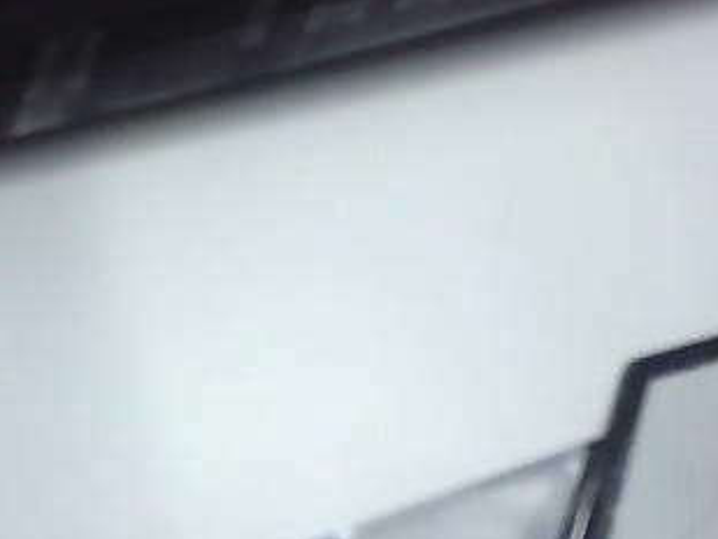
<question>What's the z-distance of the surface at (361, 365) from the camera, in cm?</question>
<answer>Estimated at 22.2 centimetres.</answer>
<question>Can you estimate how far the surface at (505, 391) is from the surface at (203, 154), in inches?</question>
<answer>Around 4.0 inches.</answer>
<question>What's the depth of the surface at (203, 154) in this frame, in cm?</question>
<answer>Around 26.6 centimetres.</answer>
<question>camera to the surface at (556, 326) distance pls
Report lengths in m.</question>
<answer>The depth is 0.228 metres.</answer>
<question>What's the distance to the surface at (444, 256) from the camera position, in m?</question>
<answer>Around 0.242 metres.</answer>
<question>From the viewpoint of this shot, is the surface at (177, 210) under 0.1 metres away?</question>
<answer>No</answer>
